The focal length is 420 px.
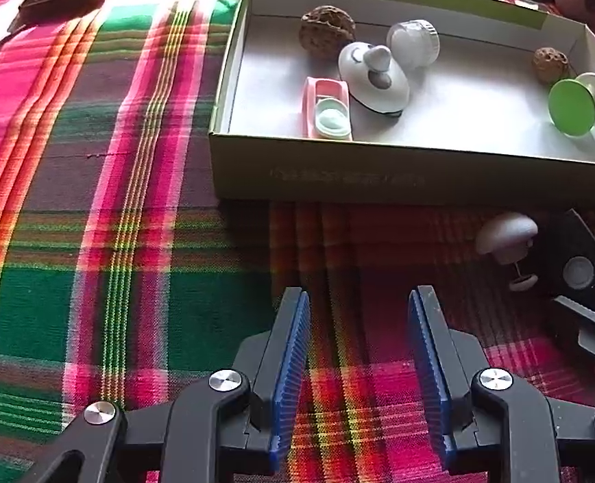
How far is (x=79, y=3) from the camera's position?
234mm

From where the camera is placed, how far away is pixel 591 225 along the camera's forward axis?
0.171 metres

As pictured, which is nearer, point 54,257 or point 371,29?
point 54,257

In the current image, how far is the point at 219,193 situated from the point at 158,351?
64 millimetres

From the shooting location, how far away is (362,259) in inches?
6.19

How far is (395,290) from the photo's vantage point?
0.498 ft

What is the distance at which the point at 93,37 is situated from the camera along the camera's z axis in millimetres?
222

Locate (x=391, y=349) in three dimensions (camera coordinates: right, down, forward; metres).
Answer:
(0.032, 0.038, 0.140)

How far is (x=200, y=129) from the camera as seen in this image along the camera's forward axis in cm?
18.7

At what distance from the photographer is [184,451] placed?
0.065 metres

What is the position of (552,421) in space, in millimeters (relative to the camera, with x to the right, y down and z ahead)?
(46, 36, 63)

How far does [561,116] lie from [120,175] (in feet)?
0.769

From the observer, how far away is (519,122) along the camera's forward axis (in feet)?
0.675

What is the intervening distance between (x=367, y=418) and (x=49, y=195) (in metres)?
0.155

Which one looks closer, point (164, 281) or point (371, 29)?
point (164, 281)

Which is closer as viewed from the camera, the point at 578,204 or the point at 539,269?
the point at 539,269

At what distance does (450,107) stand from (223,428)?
194 millimetres
